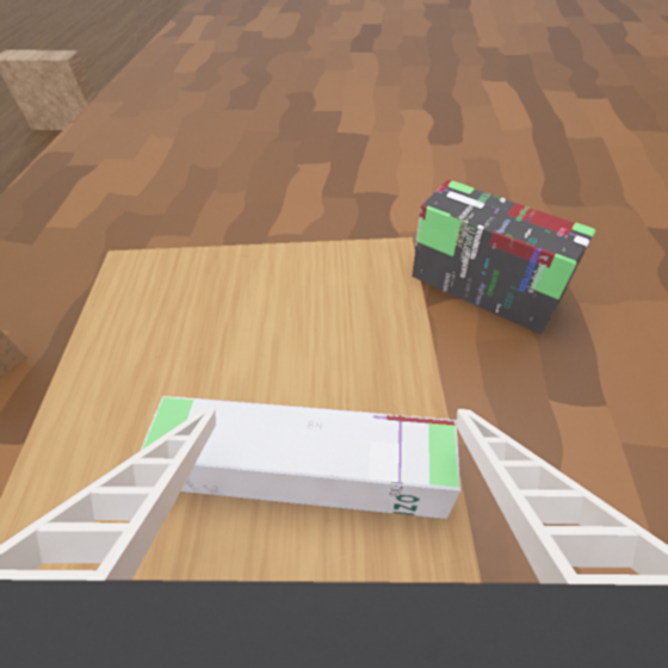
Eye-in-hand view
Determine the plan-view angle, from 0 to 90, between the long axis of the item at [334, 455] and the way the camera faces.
81 degrees.
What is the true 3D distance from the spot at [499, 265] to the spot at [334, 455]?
5.4 inches.
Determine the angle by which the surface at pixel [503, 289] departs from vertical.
0 degrees.
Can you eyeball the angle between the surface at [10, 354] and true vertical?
0 degrees.
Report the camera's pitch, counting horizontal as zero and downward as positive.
51 degrees.
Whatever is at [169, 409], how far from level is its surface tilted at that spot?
0 degrees.
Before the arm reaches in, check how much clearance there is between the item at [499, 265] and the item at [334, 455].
3.8 inches.
